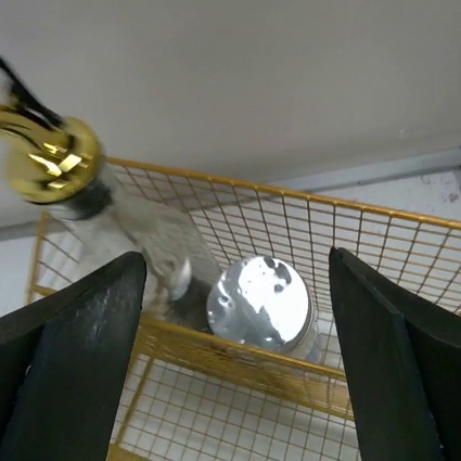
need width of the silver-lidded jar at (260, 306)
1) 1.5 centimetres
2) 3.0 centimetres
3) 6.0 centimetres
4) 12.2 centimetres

3

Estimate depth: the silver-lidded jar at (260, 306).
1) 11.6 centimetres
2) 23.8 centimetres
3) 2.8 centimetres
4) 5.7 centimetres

2

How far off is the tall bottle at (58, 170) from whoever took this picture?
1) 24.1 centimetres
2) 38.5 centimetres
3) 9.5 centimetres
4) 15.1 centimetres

4

